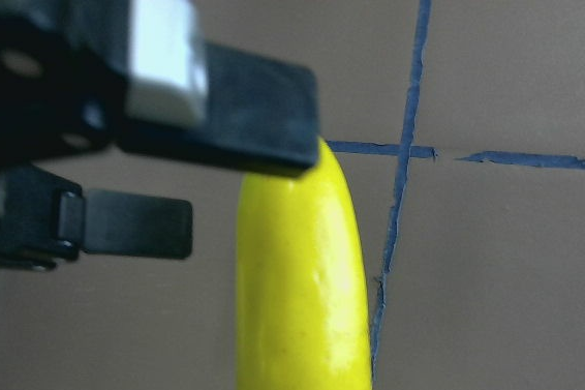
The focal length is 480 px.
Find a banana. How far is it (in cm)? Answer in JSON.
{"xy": [303, 369], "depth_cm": 12.2}
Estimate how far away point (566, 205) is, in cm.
35.4
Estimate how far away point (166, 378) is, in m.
0.42
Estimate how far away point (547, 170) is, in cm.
36.2
